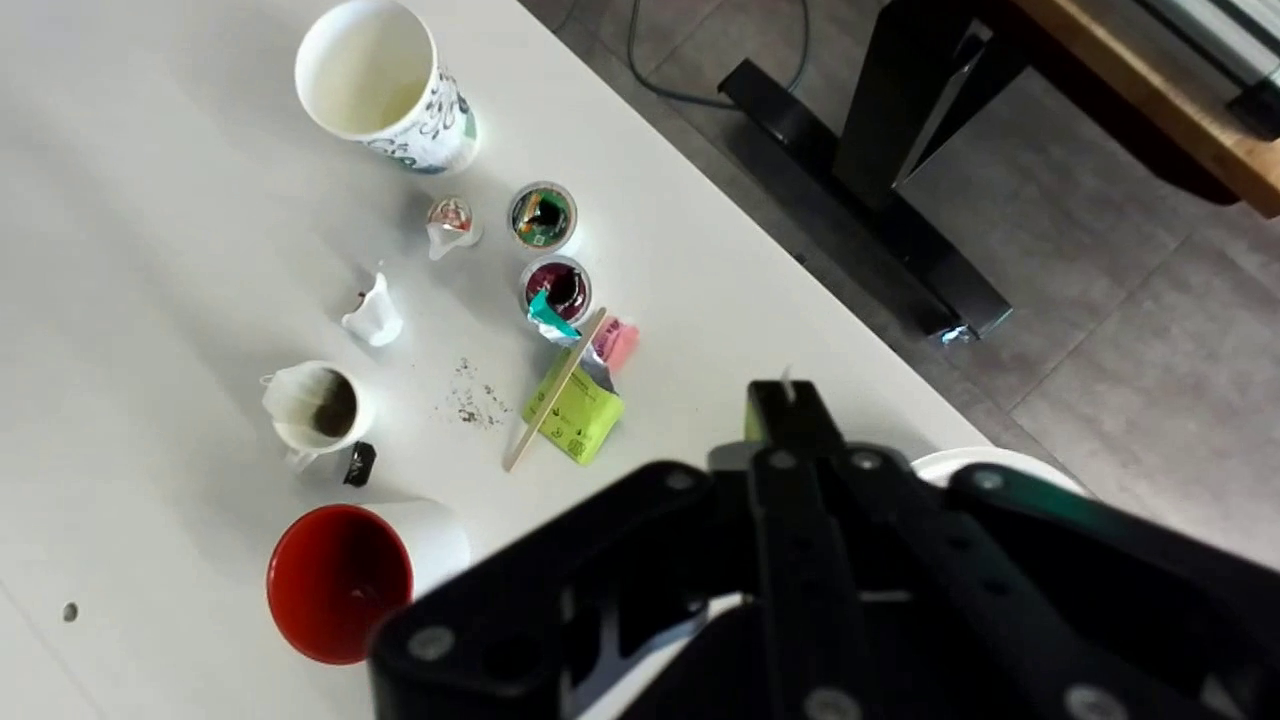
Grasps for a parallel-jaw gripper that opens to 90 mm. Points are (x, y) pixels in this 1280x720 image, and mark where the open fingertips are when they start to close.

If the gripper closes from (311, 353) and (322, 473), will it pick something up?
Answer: Yes

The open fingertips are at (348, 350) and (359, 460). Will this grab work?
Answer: Yes

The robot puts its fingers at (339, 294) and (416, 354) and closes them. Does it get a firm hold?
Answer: Yes

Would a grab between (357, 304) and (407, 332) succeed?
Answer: Yes

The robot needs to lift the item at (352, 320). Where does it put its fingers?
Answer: [[341, 290], [420, 351]]

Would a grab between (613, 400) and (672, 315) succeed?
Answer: No

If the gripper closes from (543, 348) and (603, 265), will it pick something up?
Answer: Yes

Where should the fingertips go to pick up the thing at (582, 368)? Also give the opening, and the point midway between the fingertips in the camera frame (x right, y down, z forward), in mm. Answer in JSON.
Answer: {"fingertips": [[515, 325], [626, 326]], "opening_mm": 77, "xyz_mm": [-51, -25, 499]}

